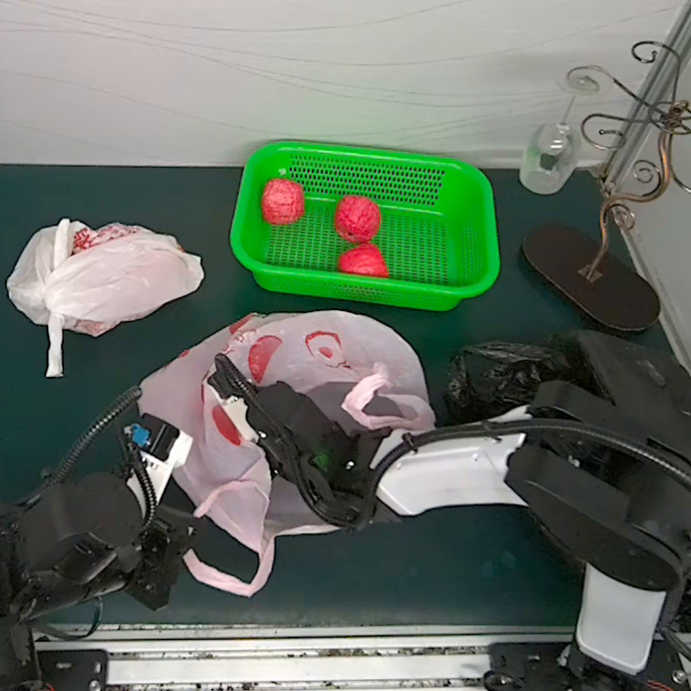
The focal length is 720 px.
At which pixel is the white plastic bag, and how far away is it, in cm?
(94, 282), 94.8 cm
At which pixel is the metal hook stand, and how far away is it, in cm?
(677, 123), 85.6 cm
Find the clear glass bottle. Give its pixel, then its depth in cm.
(550, 160), 97.2 cm
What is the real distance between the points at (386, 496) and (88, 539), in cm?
27.9
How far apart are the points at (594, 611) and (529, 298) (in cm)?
57.0
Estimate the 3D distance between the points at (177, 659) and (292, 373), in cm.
33.0
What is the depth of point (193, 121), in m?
1.20
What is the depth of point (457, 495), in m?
0.58
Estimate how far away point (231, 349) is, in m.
0.84
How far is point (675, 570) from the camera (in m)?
0.47
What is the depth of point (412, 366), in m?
0.87
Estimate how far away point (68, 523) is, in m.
0.49
